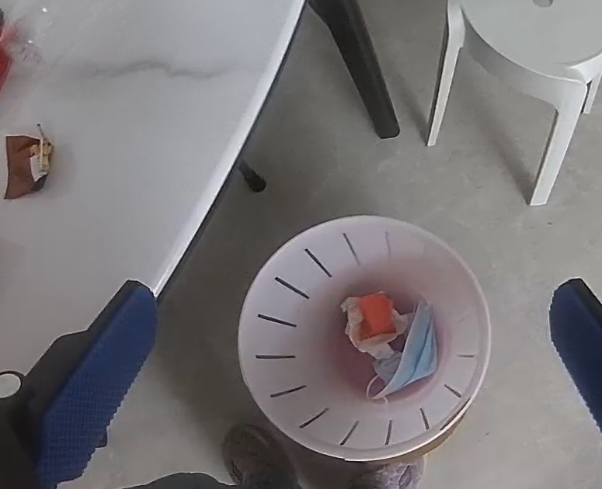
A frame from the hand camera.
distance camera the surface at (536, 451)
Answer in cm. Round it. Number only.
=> 82
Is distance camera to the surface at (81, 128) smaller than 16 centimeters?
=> No.
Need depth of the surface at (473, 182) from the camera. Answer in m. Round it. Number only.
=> 0.99
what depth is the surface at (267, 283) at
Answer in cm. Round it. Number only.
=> 52
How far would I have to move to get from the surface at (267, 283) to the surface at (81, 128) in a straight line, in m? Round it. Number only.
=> 0.26
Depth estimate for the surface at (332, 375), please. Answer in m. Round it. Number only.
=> 0.66
